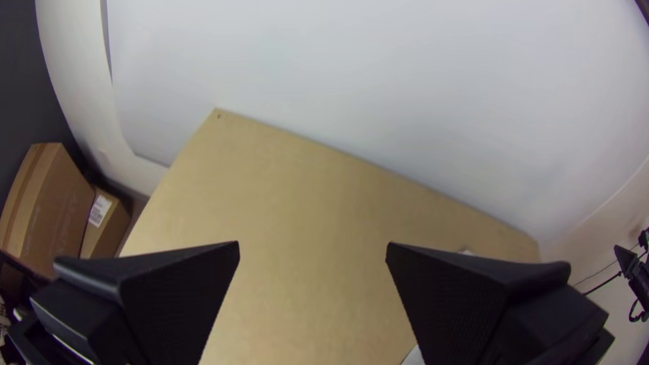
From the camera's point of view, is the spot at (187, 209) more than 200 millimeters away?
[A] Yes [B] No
A
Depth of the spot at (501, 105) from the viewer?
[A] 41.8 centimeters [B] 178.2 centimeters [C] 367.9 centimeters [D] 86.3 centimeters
A
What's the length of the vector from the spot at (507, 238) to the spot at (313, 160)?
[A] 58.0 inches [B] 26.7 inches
B
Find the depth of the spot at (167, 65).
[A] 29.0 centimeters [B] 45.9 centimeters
B
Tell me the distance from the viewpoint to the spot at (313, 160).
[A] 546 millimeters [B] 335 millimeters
A
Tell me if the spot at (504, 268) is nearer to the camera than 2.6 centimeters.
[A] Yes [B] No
B
